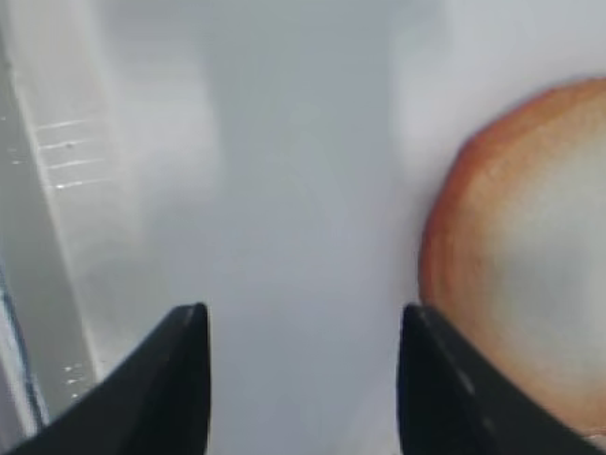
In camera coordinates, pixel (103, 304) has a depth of 17.0 centimetres.
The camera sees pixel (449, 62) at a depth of 17.1 centimetres.
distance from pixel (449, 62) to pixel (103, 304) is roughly 10.8 centimetres
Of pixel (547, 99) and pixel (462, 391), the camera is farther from pixel (547, 99).
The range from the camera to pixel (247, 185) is 16.9 centimetres.
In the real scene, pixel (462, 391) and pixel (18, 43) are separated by 12.3 centimetres, point to point.
